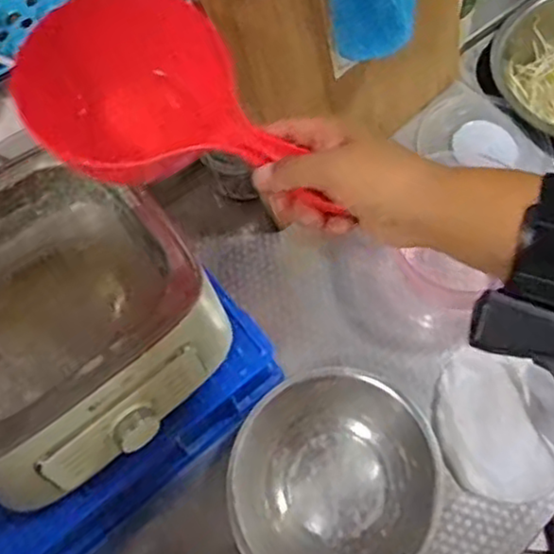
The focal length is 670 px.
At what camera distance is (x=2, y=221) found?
63.1cm

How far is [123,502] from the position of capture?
2.140 feet

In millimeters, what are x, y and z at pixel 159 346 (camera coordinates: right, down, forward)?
(-90, 50, 570)

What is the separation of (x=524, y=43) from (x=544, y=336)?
2.254 ft

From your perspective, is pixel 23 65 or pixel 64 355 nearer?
pixel 23 65

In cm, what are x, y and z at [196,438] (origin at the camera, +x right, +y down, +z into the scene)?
(-6.9, 13.7, 65.9)

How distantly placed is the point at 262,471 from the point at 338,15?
1.399ft

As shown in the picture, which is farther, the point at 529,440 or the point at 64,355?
the point at 529,440

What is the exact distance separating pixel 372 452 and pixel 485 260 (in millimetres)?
339

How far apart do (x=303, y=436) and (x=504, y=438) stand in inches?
7.57

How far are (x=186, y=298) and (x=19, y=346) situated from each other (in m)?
0.157

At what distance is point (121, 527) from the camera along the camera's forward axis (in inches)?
26.76

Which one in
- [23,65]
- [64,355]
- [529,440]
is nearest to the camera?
[23,65]

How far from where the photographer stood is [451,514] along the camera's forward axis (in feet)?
2.132

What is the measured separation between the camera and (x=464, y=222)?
378 millimetres

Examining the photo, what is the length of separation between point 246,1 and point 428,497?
0.460 meters

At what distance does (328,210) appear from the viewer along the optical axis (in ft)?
1.415

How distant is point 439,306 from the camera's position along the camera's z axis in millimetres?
747

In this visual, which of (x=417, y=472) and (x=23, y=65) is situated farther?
(x=417, y=472)

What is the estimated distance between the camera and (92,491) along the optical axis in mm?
629

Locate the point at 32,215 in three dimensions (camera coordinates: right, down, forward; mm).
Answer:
(-219, -61, 639)

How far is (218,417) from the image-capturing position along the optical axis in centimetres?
66.7

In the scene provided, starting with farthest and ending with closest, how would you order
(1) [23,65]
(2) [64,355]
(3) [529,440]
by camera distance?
(3) [529,440]
(2) [64,355]
(1) [23,65]
